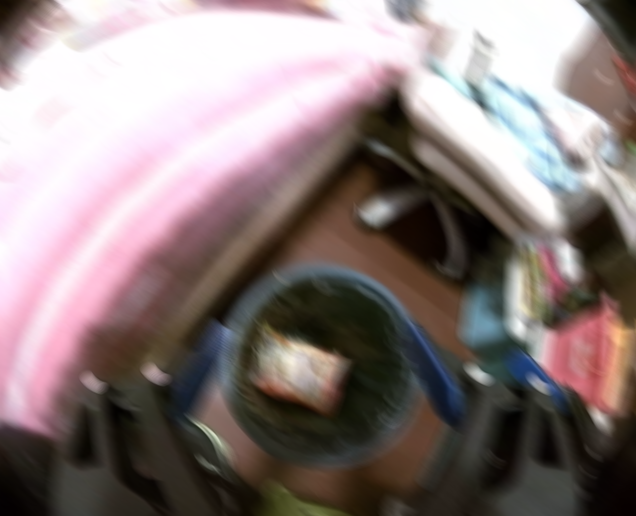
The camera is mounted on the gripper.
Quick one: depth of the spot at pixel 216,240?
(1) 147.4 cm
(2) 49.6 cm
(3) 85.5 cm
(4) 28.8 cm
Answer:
(4)
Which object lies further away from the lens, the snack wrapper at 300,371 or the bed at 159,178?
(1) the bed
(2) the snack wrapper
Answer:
(2)
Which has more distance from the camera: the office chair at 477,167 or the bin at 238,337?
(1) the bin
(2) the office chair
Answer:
(2)
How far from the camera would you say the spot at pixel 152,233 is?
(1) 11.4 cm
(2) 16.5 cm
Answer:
(2)
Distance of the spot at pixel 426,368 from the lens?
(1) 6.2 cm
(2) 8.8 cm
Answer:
(2)
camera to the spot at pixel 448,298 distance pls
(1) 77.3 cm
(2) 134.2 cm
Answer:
(1)
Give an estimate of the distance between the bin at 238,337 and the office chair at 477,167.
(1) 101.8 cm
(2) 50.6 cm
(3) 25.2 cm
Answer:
(2)
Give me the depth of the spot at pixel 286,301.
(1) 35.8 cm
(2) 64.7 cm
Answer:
(1)
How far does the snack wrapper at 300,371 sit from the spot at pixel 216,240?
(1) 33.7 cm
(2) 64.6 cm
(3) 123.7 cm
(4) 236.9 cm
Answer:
(1)
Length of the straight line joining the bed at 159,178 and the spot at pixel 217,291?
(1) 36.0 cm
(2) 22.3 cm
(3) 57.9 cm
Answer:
(2)
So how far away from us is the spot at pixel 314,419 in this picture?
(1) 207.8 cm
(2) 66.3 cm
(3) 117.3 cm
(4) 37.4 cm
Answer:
(4)
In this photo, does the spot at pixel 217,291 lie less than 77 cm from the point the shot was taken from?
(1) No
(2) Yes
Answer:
(2)
